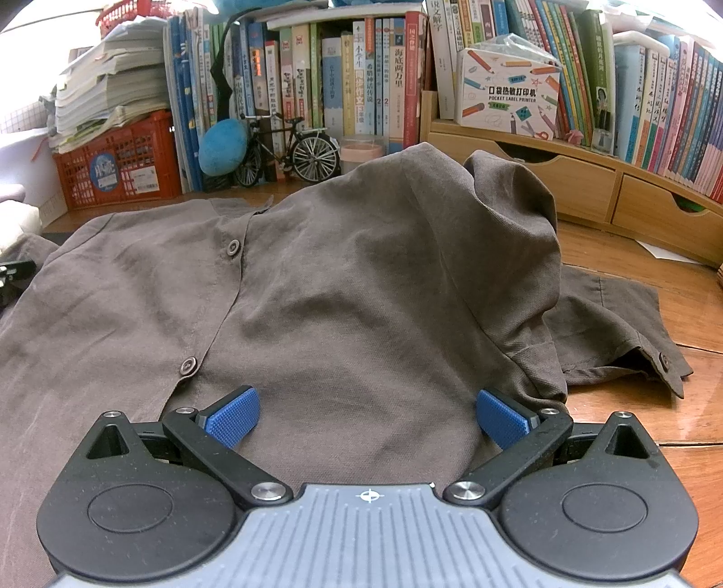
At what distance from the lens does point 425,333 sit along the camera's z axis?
15.6 cm

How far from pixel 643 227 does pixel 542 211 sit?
0.986ft

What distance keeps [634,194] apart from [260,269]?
41.7 cm

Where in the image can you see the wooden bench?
[655, 281]

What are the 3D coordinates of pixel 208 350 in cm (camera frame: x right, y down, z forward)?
(-8.6, 1.8, 16.6)

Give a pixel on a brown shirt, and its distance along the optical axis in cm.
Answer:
[316,308], 16.8 cm

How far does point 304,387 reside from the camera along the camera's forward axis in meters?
0.147

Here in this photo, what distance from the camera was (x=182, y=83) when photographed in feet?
1.105

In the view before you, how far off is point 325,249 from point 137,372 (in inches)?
5.09

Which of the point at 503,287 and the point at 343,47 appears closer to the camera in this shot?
the point at 503,287

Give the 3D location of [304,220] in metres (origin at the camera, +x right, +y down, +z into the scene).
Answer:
(-0.041, -0.060, 0.207)

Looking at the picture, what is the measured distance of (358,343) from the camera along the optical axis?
0.157 metres

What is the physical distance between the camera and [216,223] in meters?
0.220

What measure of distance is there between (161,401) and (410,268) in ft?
0.443

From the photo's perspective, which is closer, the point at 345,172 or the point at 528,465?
the point at 528,465

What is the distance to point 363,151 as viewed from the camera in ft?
1.227

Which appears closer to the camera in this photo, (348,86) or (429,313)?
(429,313)

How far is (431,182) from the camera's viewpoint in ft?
0.490

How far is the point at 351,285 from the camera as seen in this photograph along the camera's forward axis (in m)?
0.168
